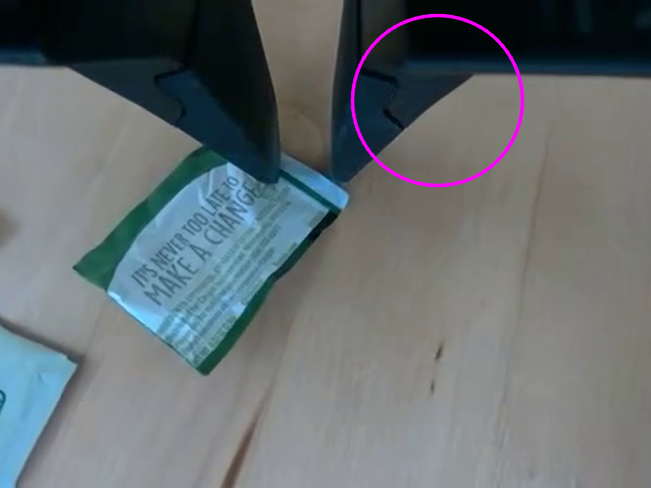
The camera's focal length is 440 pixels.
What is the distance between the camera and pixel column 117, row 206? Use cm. 11.2 cm
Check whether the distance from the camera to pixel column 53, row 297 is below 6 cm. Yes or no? No
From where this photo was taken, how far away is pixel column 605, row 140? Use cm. 9.2 cm
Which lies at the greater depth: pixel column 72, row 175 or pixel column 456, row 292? Pixel column 72, row 175
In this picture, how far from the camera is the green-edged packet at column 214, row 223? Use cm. 10.4 cm
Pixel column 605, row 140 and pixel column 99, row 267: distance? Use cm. 12.0 cm
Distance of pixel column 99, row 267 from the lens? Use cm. 10.7 cm
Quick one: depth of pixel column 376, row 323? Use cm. 9.6 cm
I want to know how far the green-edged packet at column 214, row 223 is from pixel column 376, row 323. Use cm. 4.3 cm
